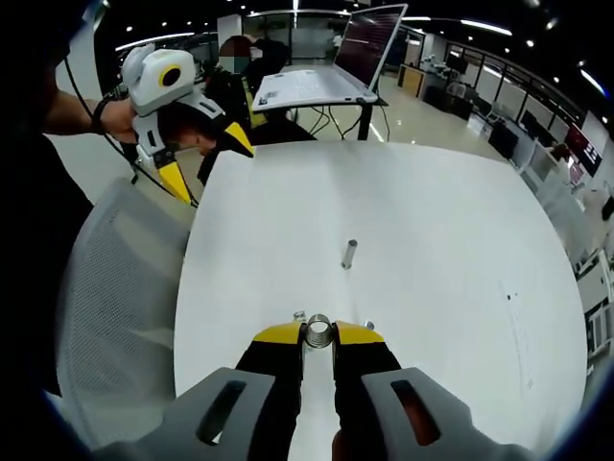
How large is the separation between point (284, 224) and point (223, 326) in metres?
0.186

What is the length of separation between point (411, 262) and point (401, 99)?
14.796ft

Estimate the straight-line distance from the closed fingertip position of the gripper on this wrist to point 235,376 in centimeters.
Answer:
8.1

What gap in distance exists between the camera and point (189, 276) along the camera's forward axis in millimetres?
270

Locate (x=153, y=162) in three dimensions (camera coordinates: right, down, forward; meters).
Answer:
(-0.158, -0.071, 0.144)

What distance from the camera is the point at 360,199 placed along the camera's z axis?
0.370 metres

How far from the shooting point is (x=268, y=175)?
1.333 ft

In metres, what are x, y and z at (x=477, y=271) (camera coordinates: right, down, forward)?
(0.299, 0.067, 0.282)

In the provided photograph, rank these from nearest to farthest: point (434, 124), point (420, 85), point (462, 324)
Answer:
point (462, 324) → point (434, 124) → point (420, 85)

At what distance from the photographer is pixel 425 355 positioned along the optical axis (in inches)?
8.23

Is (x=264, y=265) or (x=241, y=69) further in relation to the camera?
(x=241, y=69)

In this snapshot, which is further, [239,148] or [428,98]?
[428,98]

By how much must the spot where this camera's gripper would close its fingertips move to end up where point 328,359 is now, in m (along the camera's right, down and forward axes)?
(0.013, 0.089, 0.088)

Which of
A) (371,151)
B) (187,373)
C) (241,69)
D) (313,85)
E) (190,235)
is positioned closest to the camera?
(187,373)

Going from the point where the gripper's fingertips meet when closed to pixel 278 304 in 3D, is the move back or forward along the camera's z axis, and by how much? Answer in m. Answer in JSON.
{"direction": "forward", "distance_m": 0.128}

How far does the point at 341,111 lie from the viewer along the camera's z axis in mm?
2476

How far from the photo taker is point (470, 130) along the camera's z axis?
2.875 m

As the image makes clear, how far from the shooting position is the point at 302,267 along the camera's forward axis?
28.8cm

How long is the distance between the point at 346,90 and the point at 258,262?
0.400 m

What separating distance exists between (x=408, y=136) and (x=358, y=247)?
2531mm

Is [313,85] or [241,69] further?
[241,69]

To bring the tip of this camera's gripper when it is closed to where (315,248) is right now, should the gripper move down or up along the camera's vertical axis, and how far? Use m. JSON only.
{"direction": "up", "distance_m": 0.042}

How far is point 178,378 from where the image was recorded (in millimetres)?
177

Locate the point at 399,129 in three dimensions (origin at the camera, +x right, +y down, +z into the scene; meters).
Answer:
(1.146, -1.429, 2.309)

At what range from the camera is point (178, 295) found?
0.250 m

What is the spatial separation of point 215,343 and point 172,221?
22.1 cm

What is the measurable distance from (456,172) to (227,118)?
1.876ft
